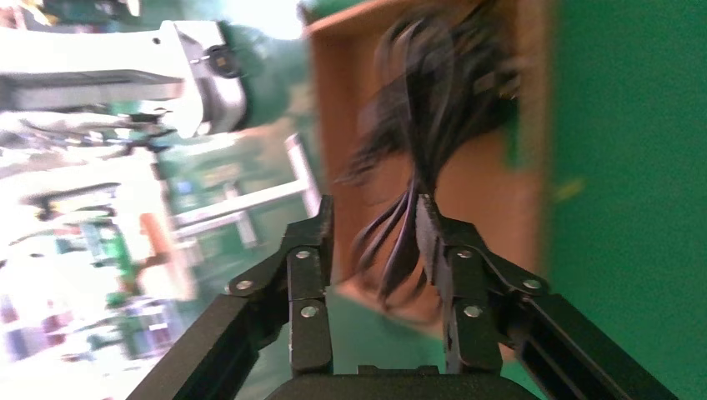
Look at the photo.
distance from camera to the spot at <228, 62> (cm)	235
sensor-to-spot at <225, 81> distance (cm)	234
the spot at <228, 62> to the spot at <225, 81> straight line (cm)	13
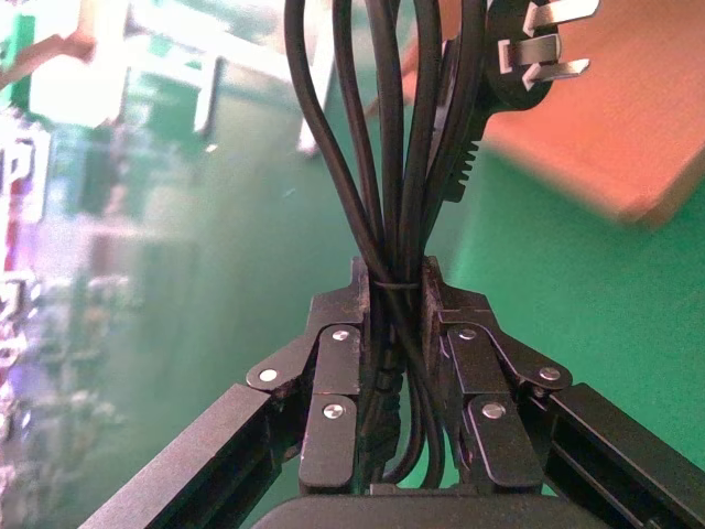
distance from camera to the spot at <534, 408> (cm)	10
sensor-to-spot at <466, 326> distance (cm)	12
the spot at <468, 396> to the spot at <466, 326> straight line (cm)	3
